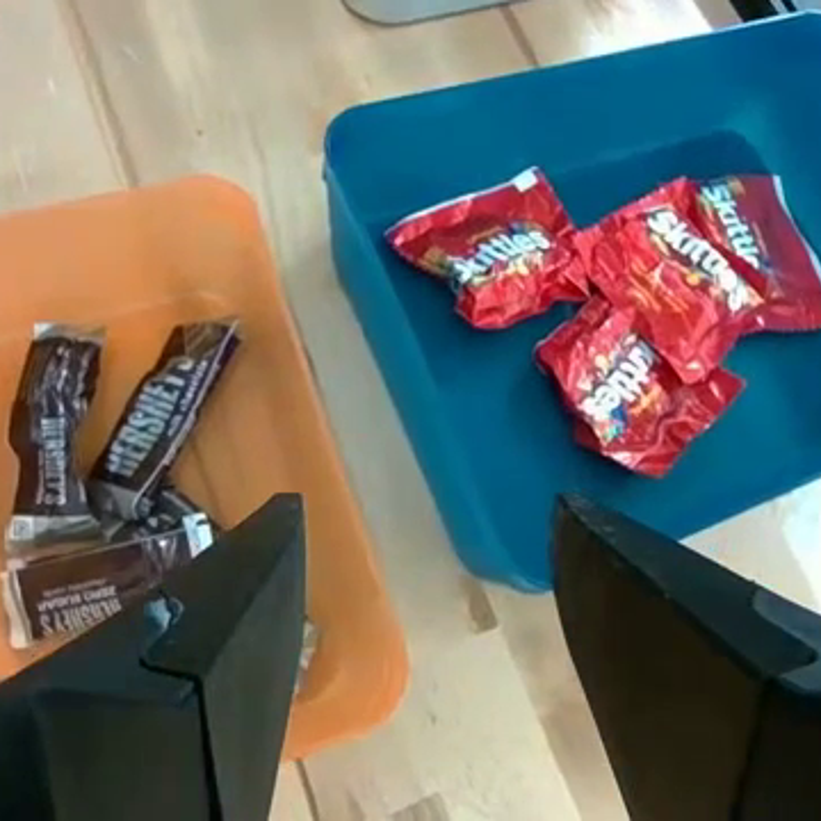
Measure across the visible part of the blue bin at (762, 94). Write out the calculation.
Physical size ≈ 19.8 cm
Edge pixels: (598, 60), (783, 492)
Apparent size = √((783 - 598)² + (492 - 60)²) = 470 px
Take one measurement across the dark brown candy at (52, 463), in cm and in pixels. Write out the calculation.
Physical size ≈ 8.3 cm
Edge pixels: (52, 544), (54, 325)
Apparent size = √((54 - 52)² + (544 - 325)²) = 219 px
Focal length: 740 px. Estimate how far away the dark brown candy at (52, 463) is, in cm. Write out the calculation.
Distance from the camera = focal length · physical size / apparent size = 740 · 8.3 / 219 = 28.0 cm
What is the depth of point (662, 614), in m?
0.075
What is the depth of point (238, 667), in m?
0.065
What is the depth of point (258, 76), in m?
0.354
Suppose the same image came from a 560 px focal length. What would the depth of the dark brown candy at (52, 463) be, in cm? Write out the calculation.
Distance from the camera = focal length · physical size / apparent size = 560 · 8.3 / 219 = 21.2 cm
